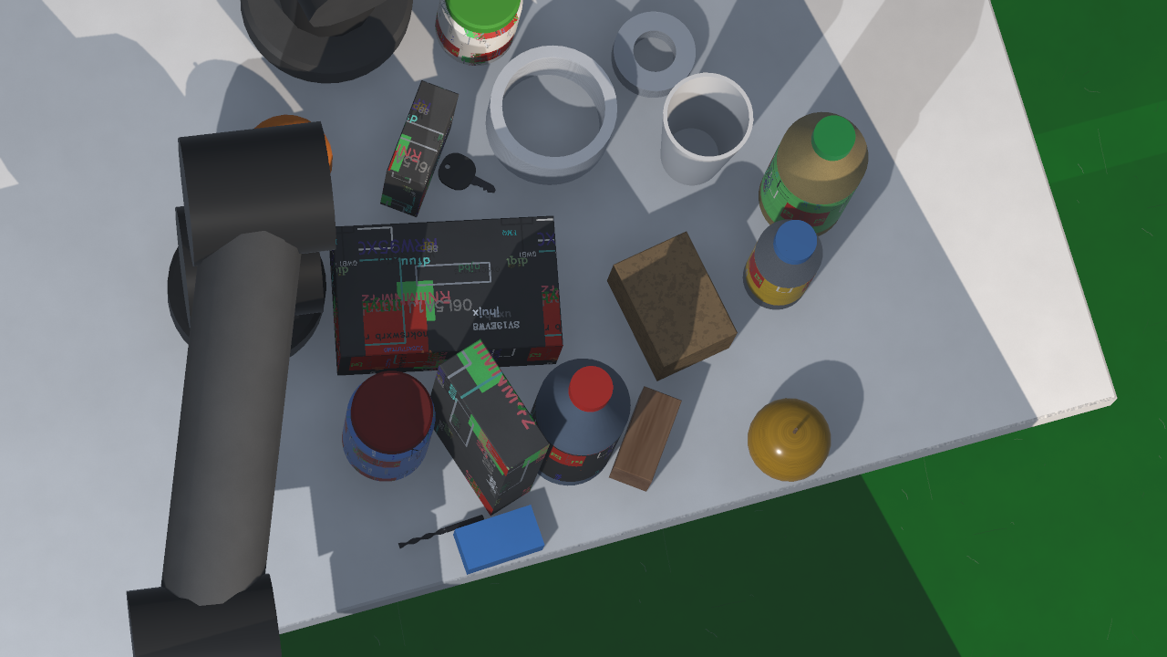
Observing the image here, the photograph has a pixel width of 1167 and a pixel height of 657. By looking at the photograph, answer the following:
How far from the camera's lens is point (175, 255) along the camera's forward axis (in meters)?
3.46

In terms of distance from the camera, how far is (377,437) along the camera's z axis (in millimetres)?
3370

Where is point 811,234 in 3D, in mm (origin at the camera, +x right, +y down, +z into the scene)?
(164, -67, 3421)

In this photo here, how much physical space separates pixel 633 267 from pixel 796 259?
0.423 ft

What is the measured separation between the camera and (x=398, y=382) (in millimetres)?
3380

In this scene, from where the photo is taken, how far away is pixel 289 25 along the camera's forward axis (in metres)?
3.51

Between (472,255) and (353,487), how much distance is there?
0.19m

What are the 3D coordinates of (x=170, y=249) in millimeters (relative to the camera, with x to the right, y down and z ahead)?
(-303, -58, 3498)

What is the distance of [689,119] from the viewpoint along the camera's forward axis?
352.9 cm

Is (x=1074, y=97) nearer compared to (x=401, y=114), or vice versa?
(x=401, y=114)

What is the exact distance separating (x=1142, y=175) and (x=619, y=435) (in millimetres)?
995

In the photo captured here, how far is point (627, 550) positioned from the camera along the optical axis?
4.11 metres

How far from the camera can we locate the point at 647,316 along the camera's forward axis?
3464 millimetres

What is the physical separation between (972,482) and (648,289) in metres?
0.76

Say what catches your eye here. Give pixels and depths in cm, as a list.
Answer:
- jar [388,426]: 337.3 cm

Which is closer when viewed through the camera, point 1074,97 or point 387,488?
point 387,488

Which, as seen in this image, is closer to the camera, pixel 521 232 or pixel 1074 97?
pixel 521 232

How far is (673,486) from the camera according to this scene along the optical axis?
11.457 feet
